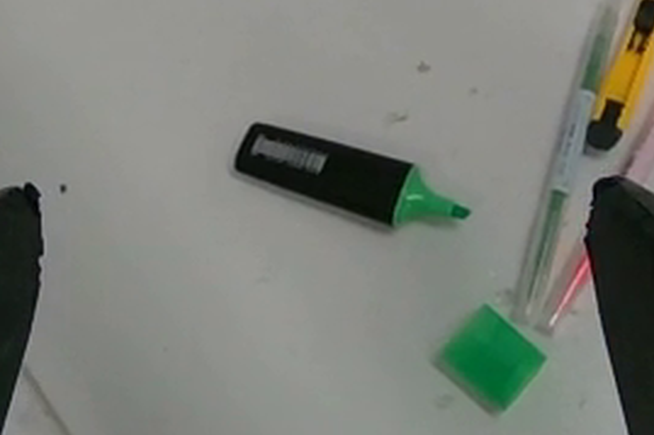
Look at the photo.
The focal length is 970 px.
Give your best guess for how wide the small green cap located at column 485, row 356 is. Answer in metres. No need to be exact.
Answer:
0.03 metres
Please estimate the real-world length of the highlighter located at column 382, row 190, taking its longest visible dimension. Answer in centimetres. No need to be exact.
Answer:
10 centimetres
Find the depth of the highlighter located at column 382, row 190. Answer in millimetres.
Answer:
384 millimetres
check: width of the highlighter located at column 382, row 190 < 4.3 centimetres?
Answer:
yes
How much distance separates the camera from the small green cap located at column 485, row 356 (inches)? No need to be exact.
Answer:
14 inches
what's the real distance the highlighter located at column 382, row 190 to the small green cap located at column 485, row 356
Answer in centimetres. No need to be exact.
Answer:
7 centimetres
